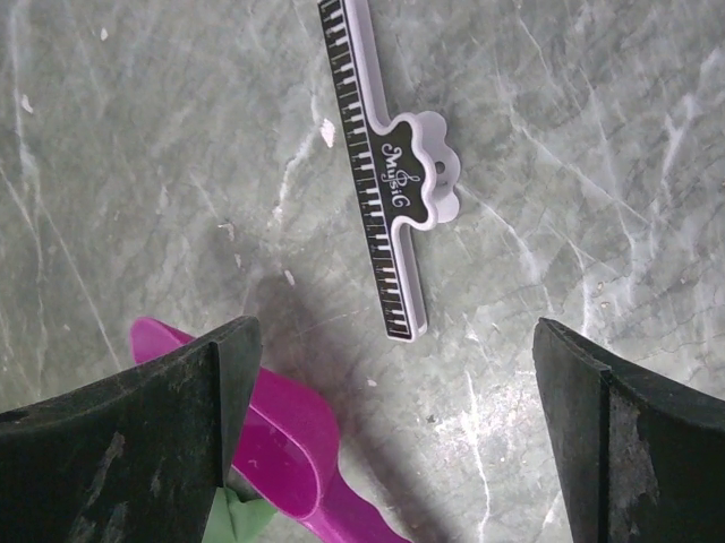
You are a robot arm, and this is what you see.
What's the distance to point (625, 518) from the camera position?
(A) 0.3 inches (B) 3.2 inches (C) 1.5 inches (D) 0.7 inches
B
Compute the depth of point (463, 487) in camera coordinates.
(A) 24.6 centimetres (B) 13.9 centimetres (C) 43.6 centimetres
A
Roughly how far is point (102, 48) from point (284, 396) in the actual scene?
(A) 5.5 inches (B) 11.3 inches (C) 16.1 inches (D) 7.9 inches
D
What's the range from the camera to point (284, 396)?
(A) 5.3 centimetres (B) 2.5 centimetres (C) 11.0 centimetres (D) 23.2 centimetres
D
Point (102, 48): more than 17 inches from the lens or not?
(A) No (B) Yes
A
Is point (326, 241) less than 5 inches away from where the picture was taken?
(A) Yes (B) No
B
